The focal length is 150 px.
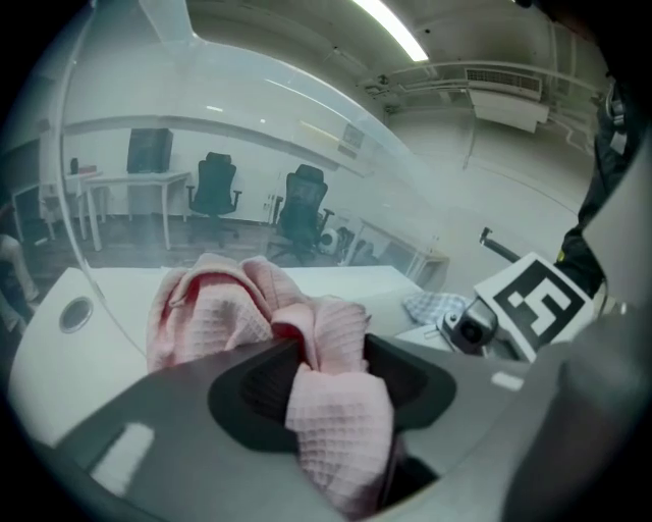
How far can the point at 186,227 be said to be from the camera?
20.1cm

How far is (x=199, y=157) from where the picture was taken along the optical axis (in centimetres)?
16.1

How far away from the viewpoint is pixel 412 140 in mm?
2084

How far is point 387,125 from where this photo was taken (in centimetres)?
240.3

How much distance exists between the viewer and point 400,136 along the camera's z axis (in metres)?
2.226

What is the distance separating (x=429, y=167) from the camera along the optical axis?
6.362 feet

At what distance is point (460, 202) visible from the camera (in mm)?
1654
